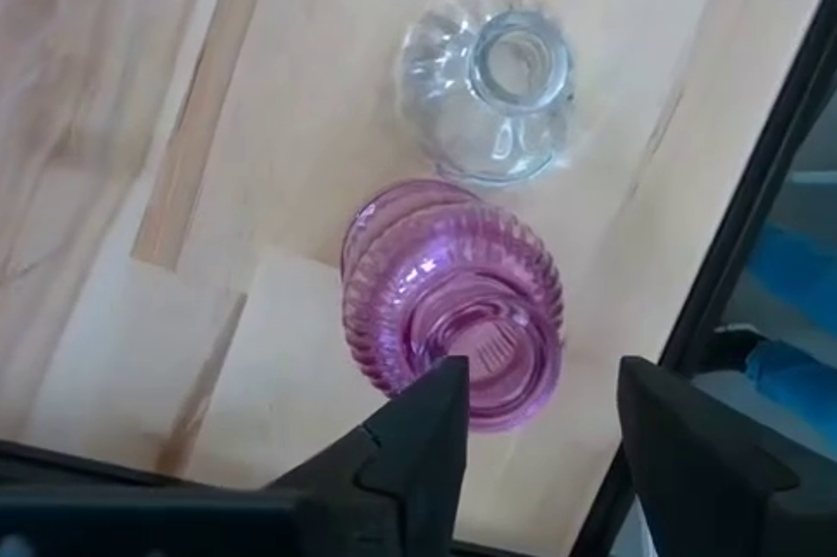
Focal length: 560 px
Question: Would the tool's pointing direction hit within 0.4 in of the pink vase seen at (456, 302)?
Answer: No.

